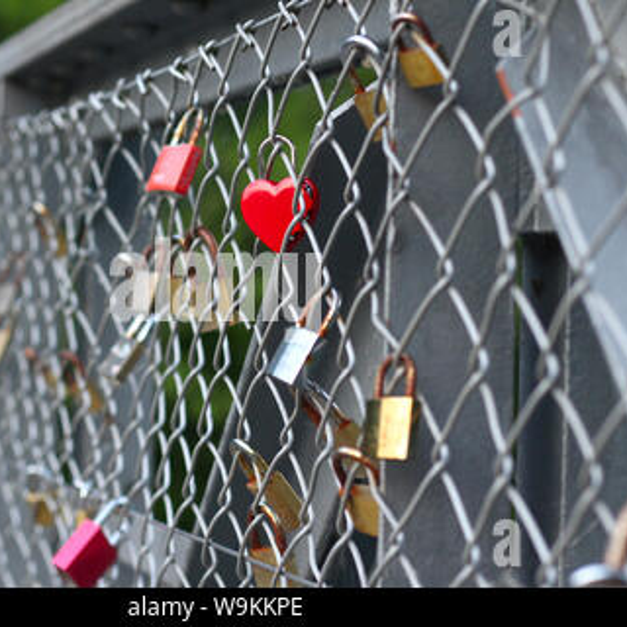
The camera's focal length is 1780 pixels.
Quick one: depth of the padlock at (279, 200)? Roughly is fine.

about 1101 millimeters

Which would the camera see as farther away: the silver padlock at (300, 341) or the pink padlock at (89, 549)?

the pink padlock

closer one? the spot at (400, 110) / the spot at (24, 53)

the spot at (400, 110)

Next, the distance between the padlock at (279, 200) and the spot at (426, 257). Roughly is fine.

about 134 millimeters

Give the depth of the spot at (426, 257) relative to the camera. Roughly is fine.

about 999 millimeters

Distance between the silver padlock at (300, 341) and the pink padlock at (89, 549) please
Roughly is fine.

about 368 millimeters

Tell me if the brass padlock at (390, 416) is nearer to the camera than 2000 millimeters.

yep

